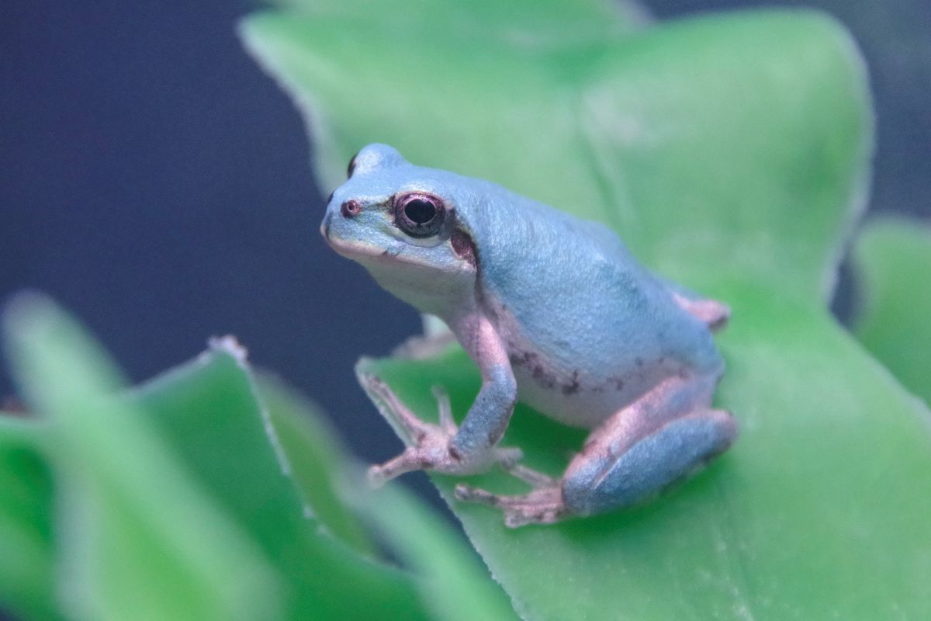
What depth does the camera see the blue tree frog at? ~3.2 in.
